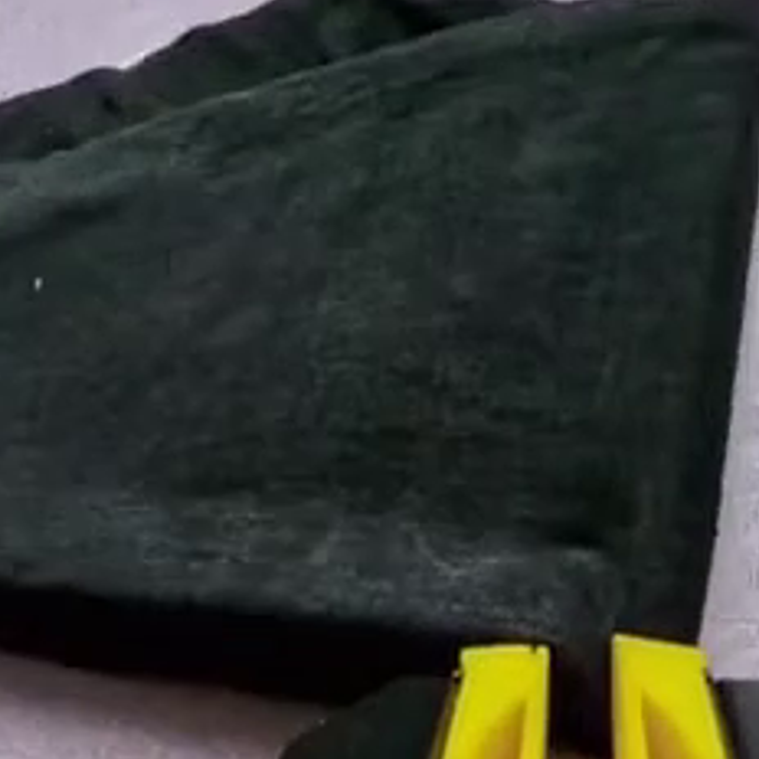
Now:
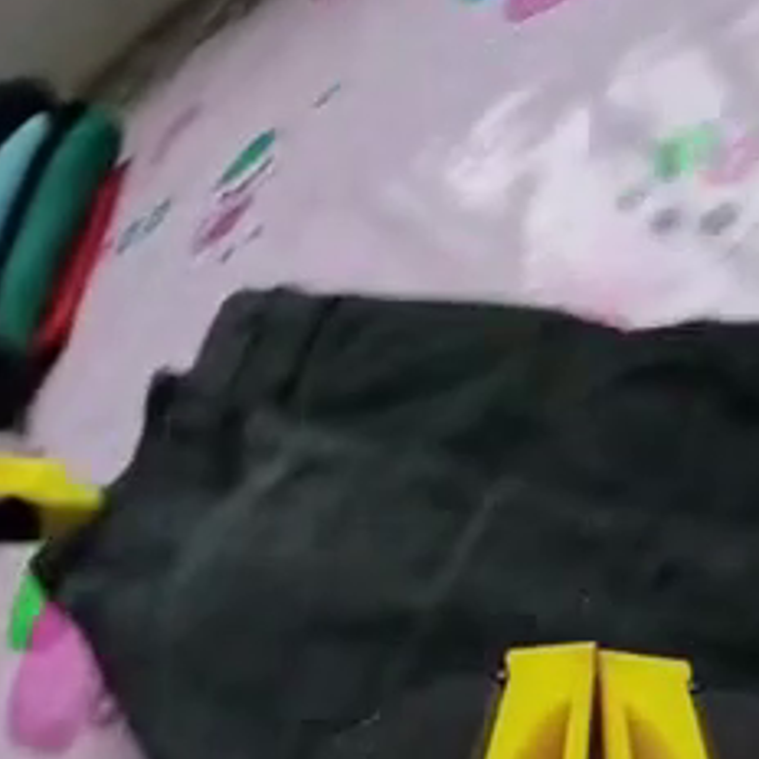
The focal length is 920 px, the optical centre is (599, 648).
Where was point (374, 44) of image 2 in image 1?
out of view
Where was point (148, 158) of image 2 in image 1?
out of view
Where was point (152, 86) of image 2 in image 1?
out of view
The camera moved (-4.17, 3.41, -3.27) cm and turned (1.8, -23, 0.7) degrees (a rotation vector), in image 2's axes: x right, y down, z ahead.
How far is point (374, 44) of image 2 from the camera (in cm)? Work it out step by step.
Match in image 1: out of view, so can't triangulate
Estimated depth ≈ 75.3 cm
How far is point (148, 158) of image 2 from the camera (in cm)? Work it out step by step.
Match in image 1: out of view, so can't triangulate
Estimated depth ≈ 105.3 cm
